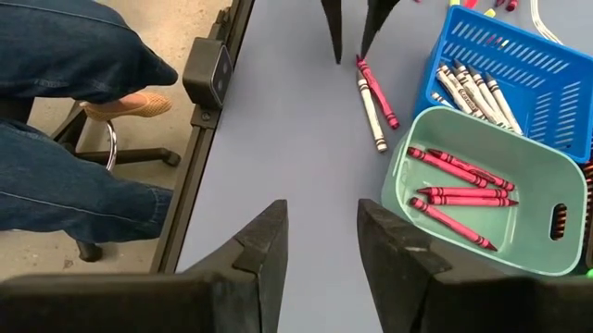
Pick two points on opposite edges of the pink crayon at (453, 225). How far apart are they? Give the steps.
True size ≈ 9.1 cm
Edge pixels: (411, 200), (495, 250)
Apparent size = √((495 − 411)² + (250 − 200)²) = 98 px
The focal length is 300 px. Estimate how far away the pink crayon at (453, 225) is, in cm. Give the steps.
Distance from the camera = focal length × true size / apparent size = 300 × 9.1 / 98 = 27.9 cm
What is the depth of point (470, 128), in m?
0.262
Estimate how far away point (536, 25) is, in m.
0.354
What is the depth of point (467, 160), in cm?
30.0
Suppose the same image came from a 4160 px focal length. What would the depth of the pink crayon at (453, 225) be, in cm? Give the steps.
Distance from the camera = focal length × true size / apparent size = 4160 × 9.1 / 98 = 386.3 cm
